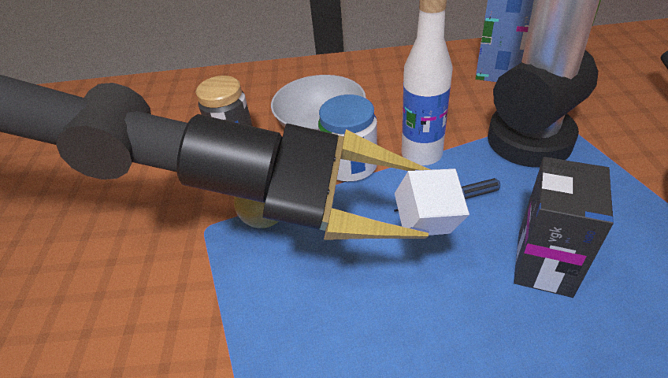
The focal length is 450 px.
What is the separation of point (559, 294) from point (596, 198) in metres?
0.123

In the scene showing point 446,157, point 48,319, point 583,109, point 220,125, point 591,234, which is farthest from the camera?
point 583,109

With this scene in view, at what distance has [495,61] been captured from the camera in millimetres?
758

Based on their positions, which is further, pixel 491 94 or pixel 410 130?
pixel 491 94

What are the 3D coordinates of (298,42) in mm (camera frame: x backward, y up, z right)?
(-2729, 886, -216)

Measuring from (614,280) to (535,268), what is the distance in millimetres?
99

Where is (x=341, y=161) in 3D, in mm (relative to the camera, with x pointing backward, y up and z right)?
(-600, 37, 10)

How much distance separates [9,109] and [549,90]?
542 millimetres

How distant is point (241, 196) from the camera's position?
389 mm

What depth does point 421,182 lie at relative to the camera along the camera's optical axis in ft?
1.288

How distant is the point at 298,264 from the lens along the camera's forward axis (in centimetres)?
53.8

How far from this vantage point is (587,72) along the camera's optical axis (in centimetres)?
56.8

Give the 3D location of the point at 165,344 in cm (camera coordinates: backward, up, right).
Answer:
(-48.1, -16.5, -17.9)

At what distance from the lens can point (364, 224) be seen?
38.4 cm

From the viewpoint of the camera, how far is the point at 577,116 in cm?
69.9

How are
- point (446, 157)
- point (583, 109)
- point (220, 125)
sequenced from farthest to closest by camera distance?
1. point (583, 109)
2. point (446, 157)
3. point (220, 125)

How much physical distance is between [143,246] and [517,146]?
509 mm

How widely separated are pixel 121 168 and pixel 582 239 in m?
0.414

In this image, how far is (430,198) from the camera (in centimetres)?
38.6

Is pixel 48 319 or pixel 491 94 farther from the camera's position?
pixel 491 94

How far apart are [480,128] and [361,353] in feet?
1.329

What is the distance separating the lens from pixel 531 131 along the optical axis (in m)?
0.587
